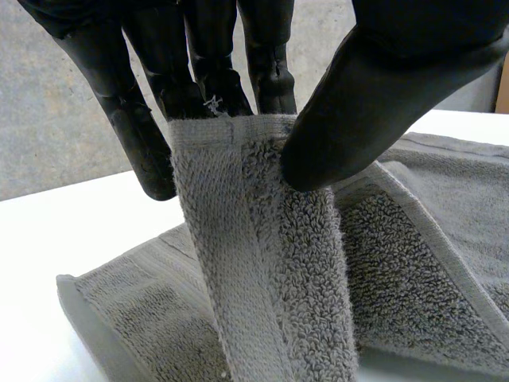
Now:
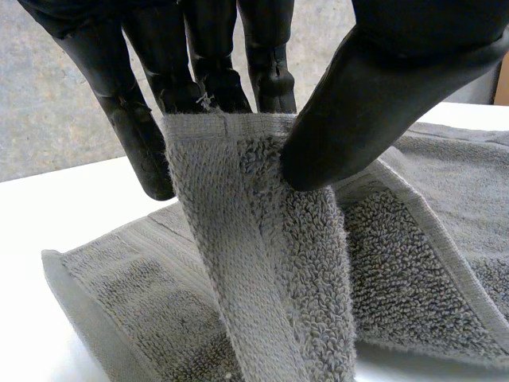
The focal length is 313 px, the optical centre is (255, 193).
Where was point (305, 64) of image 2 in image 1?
[308, 76]
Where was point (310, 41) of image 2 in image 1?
[312, 53]
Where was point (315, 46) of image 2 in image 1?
[317, 57]
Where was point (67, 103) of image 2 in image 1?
[75, 120]
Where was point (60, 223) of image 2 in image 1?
[69, 241]
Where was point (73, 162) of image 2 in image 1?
[80, 177]
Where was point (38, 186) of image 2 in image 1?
[47, 203]
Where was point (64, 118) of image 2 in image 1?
[71, 134]
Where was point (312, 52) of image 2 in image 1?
[314, 63]
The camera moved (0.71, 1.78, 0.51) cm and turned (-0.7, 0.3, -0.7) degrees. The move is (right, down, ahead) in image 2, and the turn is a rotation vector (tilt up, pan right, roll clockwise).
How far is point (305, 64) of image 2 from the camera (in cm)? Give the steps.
Match in image 1: (308, 76)
Lens distortion: small
Corrected for the turn = (308, 76) rotated by (0.7, -0.3, 0.7) degrees = (308, 72)
Shift in y = 72 - 64 = 8 px, too small to triangulate
Depth by eye: about 79.9 cm
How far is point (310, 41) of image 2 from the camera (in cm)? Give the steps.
Match in image 1: (312, 53)
Lens distortion: small
Corrected for the turn = (312, 53) rotated by (0.7, -0.3, 0.7) degrees = (312, 49)
Shift in y = 49 - 41 = 8 px, too small to triangulate
Depth by eye: about 78.5 cm
